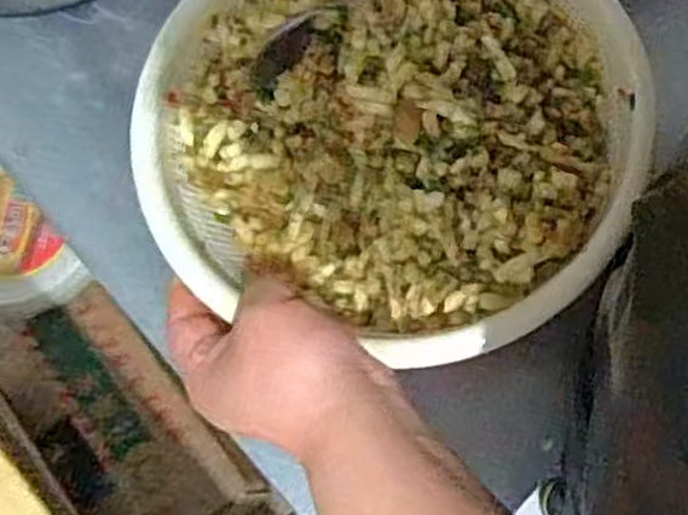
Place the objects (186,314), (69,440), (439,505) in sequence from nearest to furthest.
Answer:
(439,505) < (186,314) < (69,440)

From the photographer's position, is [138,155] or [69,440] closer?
[138,155]

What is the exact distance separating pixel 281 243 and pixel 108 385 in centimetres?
65.7

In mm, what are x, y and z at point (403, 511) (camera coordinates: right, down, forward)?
(26, 97, 321)

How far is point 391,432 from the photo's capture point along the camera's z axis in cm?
34.5

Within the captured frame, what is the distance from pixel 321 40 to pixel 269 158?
0.234ft

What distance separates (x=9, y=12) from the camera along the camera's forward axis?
62.5 centimetres

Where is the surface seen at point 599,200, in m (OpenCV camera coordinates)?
(0.141, -0.032, 0.415)

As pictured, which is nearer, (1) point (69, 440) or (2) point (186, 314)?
(2) point (186, 314)

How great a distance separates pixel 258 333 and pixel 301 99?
13.8cm

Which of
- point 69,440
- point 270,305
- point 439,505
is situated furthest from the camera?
point 69,440

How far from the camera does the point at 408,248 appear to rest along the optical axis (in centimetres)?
41.3

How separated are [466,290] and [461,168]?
62 millimetres

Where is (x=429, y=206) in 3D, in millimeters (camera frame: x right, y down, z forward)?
(45, -27, 395)

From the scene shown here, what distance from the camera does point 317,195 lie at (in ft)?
1.543

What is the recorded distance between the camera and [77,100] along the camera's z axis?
623mm

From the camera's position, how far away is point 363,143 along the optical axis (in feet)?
1.404

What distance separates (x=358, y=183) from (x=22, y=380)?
763 millimetres

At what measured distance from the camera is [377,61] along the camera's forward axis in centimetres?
40.8

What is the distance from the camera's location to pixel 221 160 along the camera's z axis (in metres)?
0.454

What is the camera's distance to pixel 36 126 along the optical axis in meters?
0.617

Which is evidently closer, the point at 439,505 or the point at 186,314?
the point at 439,505
